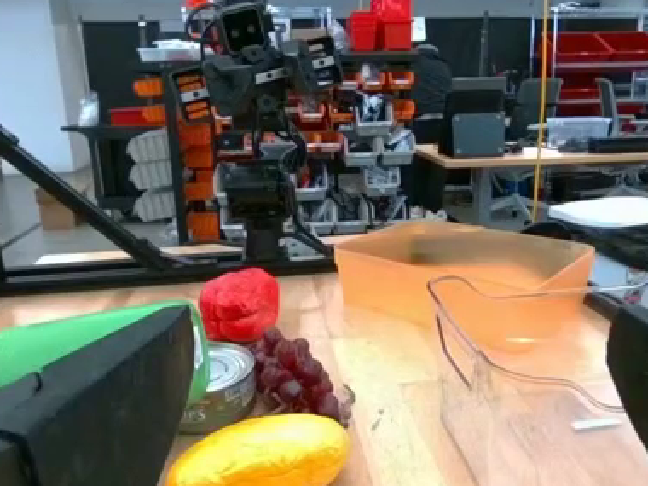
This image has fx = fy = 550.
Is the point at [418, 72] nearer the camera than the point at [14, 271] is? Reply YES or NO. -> NO
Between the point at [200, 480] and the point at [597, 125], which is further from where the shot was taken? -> point at [597, 125]
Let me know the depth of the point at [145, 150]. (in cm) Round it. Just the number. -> 270
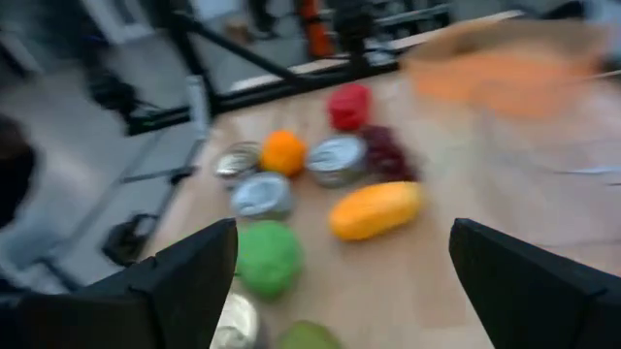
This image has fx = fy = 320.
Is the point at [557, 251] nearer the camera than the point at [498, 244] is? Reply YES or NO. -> NO
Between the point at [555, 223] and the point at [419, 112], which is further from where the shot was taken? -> point at [419, 112]
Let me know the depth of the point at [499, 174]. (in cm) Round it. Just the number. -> 38
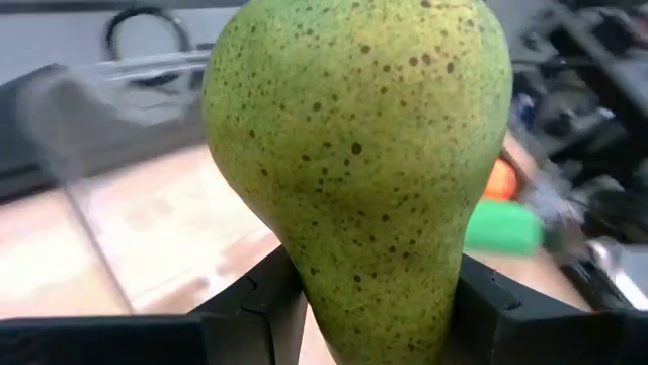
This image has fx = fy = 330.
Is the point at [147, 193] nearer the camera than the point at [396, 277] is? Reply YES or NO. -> NO
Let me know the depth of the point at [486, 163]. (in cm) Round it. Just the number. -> 6
